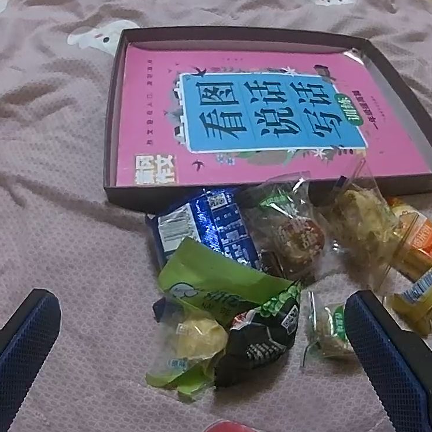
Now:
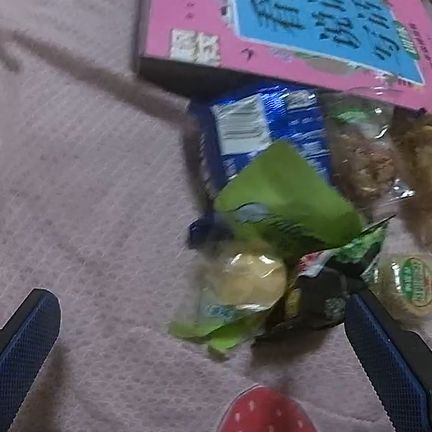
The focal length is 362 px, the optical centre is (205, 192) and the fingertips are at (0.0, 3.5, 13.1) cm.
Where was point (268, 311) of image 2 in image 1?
[211, 359]
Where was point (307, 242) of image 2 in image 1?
[244, 306]
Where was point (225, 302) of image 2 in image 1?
[181, 356]
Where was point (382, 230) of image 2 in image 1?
[296, 287]
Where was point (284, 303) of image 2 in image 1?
[222, 352]
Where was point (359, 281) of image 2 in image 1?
[282, 329]
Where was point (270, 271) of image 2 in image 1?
[208, 330]
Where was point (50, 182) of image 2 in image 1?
[55, 285]
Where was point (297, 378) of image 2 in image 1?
[255, 413]
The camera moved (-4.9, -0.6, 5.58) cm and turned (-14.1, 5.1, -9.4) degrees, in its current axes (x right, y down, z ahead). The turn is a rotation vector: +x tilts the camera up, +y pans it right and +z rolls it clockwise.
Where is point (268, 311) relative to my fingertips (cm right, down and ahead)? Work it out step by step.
Same point in image 1: (211, 359)
Lens distortion: significant, but it mostly cancels in the depth
Without the rotation = (211, 359) rotated by (14.1, -5.1, 9.4) degrees = (161, 257)
Shift in x = 161 − 268 = -107 px
Pixels from centre = 161 − 205 = -44 px
Depth = (focal length × move right − pixels from centre × move ahead) / shift = (362 × (-4.9) − (-44) × 5.58) / (-107) = (-1773.8 − (-245.52)) / (-107) = -1528.28 / (-107) = 14.3 cm
Right of the camera ≈ 2.6 cm
Down from the camera ≈ 4.9 cm
From the fingertips = (right, down, depth) − fingertips = (2.6, 4.9, 14.3) − (0.0, 3.5, 13.1) = (2.6, 1.4, 1.2) cm
Is that point where the fingertips would close? maybe
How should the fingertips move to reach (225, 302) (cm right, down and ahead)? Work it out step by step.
Same point in image 1: (181, 356)
Lens distortion: significant, but it mostly cancels in the depth
Without the rotation = (181, 356) rotated by (14.1, -5.1, 9.4) degrees = (133, 251)
Shift in x = 133 − 225 = -92 px
Pixels from centre = 133 − 205 = -72 px
Depth = (focal length × move right − pixels from centre × move ahead) / shift = (362 × (-4.9) − (-72) × 5.58) / (-92) = (-1773.8 − (-401.76)) / (-92) = -1372.04 / (-92) = 14.9 cm
Right of the camera ≈ 0.8 cm
Down from the camera ≈ 4.7 cm
From the fingertips = (right, down, depth) − fingertips = (0.8, 4.7, 14.9) − (0.0, 3.5, 13.1) = (0.8, 1.2, 1.8) cm
Is that point where the fingertips would close? maybe
